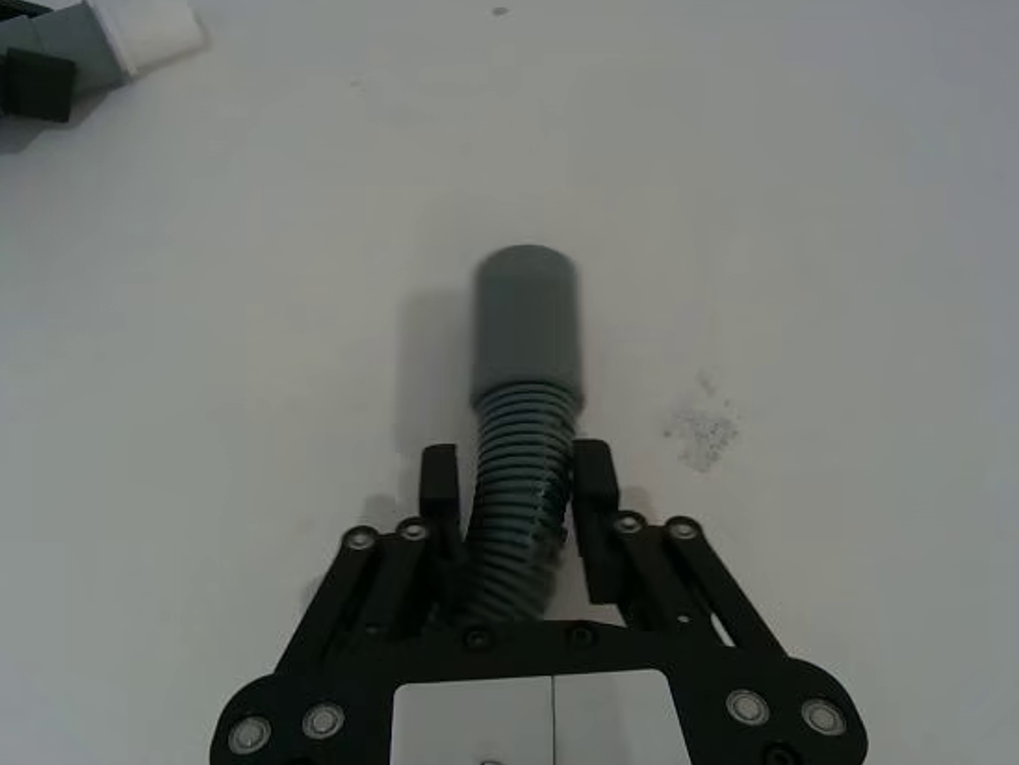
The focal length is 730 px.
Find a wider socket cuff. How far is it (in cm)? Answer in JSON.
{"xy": [526, 322], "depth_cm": 18.0}
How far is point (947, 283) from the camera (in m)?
0.191
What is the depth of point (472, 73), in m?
0.218
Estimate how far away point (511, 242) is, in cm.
19.6
